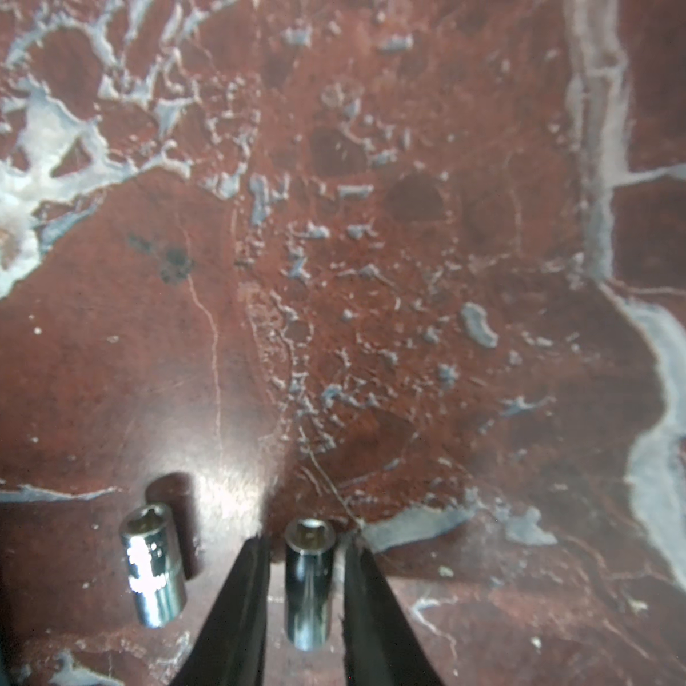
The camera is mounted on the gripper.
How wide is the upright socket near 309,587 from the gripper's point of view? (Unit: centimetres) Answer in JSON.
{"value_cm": 1.1}
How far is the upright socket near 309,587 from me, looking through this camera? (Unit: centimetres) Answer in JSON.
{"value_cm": 8.8}
